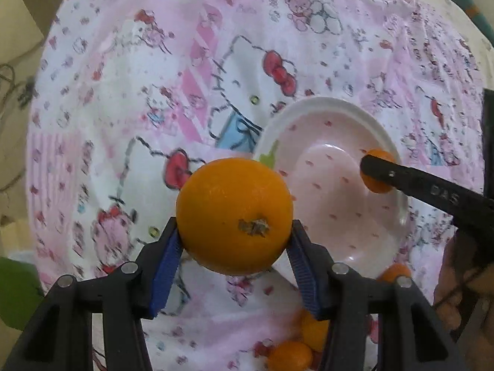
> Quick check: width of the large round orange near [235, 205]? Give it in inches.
2.0
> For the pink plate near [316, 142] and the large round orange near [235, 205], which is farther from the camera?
pink plate
